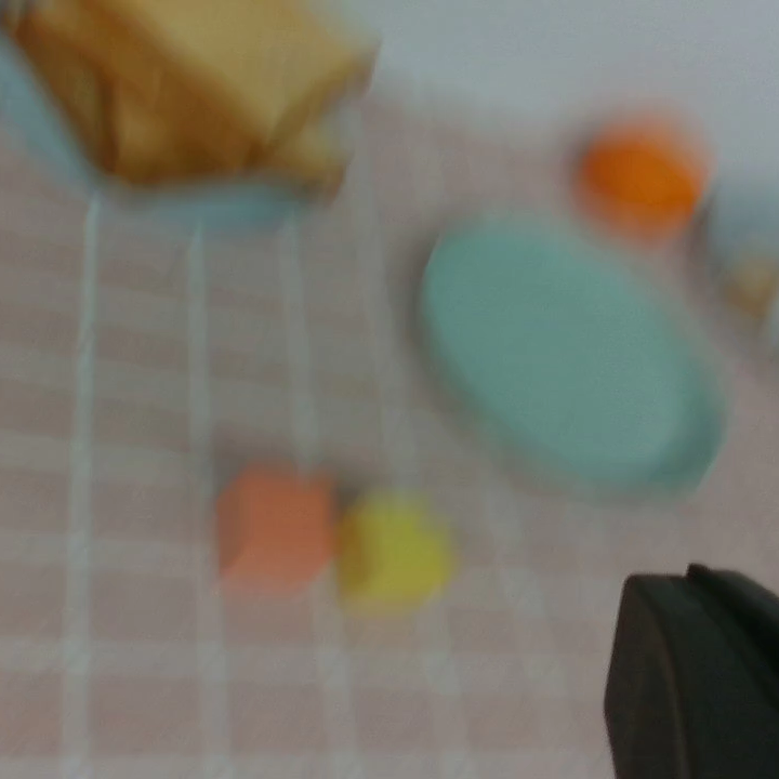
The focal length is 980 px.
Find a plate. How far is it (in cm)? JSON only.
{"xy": [570, 364], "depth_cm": 53.6}
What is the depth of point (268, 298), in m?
0.448
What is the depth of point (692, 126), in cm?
65.6
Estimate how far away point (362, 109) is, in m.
0.569
